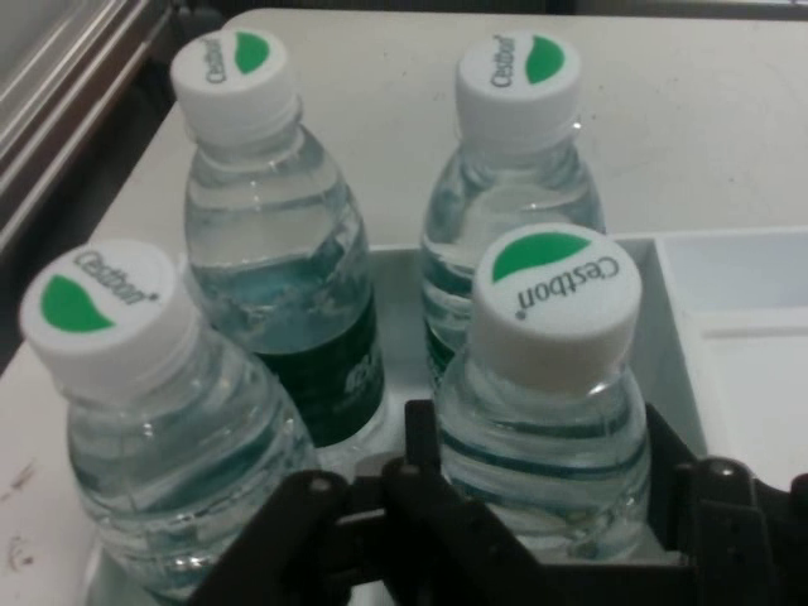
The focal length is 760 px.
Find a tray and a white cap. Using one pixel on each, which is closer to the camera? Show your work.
Tray: pixel (722, 325), depth ≈ 27.0 cm
White cap: pixel (110, 322), depth ≈ 14.7 cm
Depths: 14.7 < 27.0
Closer to the camera: white cap
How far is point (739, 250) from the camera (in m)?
0.300
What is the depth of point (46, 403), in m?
0.371
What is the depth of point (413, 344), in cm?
34.7
